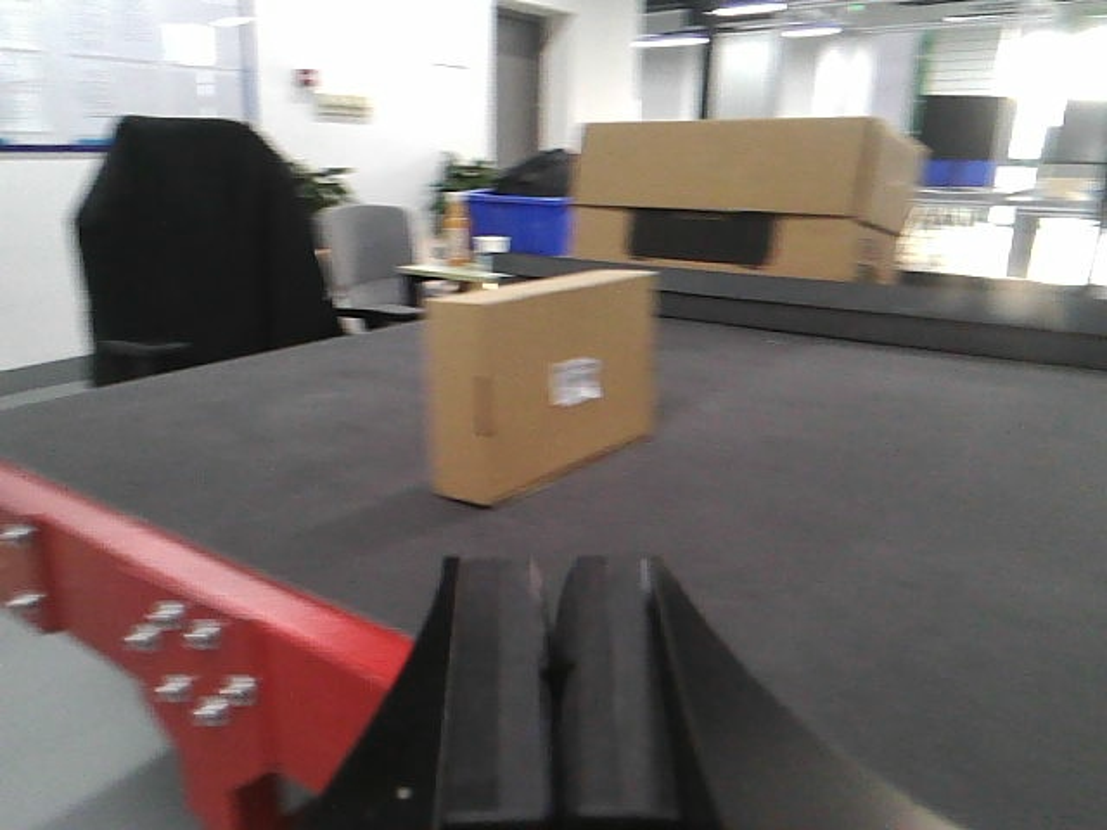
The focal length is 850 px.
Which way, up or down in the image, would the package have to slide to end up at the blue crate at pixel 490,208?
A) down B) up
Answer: B)
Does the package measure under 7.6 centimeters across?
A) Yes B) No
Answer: B)
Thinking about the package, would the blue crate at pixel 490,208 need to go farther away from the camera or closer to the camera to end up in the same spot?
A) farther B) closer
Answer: B)
